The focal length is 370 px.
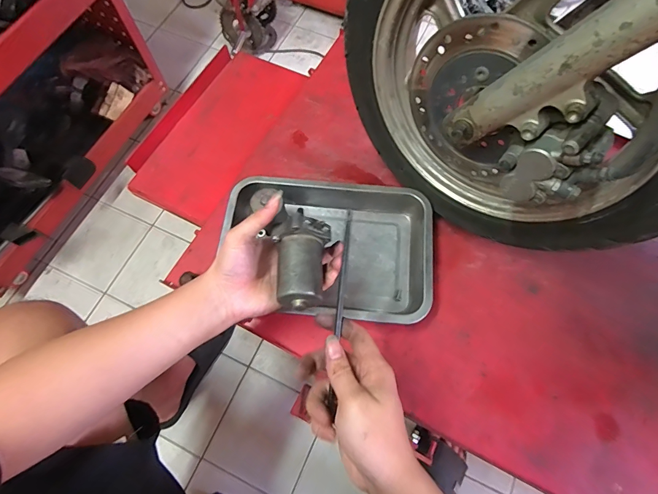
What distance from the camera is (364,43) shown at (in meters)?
0.476

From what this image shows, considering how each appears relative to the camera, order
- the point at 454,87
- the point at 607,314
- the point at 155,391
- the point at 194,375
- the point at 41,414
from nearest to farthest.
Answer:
the point at 41,414 < the point at 454,87 < the point at 607,314 < the point at 155,391 < the point at 194,375

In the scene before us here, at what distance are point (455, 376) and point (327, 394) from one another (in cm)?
24.4

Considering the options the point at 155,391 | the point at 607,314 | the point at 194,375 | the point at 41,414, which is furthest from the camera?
the point at 194,375

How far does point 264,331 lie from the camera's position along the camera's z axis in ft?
1.770

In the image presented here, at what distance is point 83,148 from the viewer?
0.950 metres

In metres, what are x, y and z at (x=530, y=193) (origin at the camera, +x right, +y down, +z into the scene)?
(0.197, -0.052, 0.365)

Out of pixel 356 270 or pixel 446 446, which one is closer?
pixel 356 270

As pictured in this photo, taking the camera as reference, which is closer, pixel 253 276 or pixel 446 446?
pixel 253 276

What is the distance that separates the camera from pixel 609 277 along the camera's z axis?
57.5 centimetres

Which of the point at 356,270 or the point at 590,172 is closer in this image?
the point at 590,172

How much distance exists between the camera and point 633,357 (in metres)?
0.525

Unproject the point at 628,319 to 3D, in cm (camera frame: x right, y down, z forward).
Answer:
(44.3, 10.7, 55.2)

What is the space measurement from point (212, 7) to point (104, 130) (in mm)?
634

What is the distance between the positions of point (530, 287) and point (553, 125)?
29.0 centimetres

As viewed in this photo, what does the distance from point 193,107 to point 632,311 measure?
0.804 metres

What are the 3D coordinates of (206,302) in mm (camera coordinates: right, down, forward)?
(-125, 57, 380)

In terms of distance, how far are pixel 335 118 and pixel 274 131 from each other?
0.115 m

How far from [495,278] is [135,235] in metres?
0.835

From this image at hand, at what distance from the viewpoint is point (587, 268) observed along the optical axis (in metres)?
0.568

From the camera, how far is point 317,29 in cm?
127.7

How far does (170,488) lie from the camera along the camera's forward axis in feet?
1.349

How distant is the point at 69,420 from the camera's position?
31.8cm
